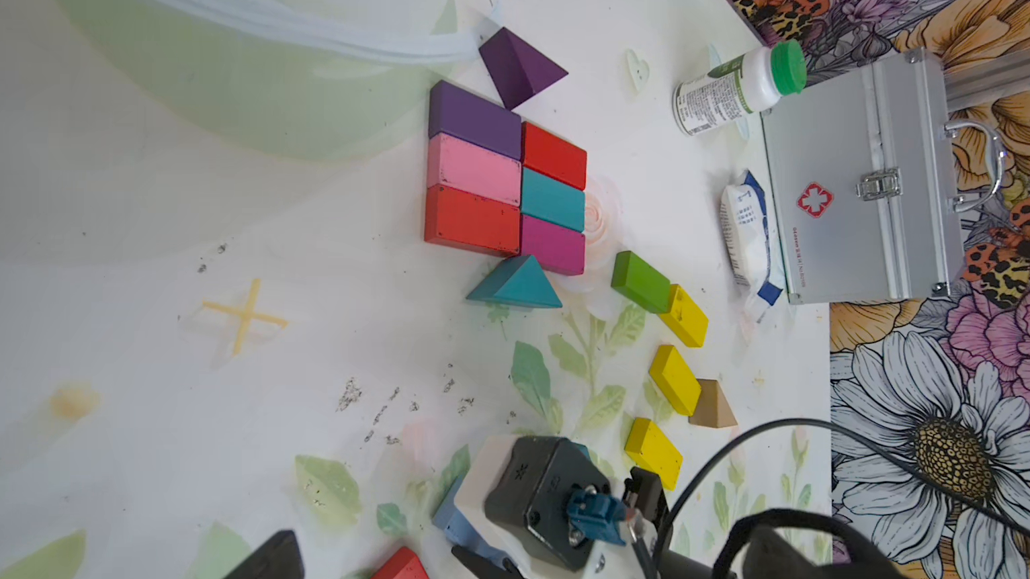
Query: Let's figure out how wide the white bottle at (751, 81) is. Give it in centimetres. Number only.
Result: 4.8
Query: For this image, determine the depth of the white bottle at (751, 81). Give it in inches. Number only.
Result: 15.5
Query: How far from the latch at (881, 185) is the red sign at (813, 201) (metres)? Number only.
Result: 0.070
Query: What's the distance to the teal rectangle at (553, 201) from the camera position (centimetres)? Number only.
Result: 31.7
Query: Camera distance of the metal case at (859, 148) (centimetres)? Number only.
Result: 52.0
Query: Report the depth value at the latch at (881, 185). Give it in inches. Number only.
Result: 20.1
